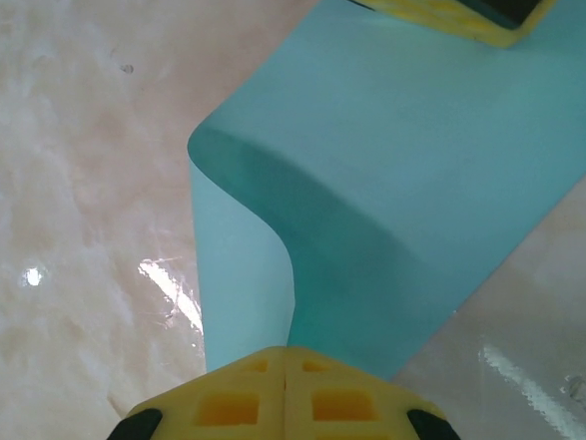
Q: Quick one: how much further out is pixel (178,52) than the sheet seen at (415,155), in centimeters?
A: 2.1 centimetres
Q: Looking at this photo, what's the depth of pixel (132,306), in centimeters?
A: 13.8 centimetres
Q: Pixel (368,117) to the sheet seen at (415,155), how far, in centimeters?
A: 1.9 centimetres
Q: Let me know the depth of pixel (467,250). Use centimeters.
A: 11.5 centimetres
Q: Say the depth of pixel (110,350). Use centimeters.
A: 13.8 centimetres
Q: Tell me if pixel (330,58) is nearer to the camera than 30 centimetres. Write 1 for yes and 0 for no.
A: 1
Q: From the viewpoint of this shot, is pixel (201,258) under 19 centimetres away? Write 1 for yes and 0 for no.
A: 1
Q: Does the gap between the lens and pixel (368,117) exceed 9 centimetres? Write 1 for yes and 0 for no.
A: 1
